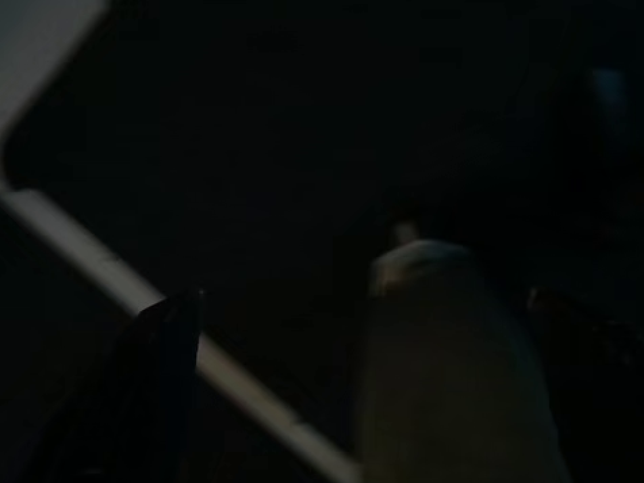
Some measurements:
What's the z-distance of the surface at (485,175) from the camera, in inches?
Approx. 14.8 in
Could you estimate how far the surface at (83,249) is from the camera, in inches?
Approx. 15.6 in
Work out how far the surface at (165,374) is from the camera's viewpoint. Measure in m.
Approx. 0.072 m
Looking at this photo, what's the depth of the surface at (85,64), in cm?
Approx. 38.0 cm
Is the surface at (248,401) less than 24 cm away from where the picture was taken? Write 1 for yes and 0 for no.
0
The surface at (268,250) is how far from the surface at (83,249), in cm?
Approx. 13.5 cm
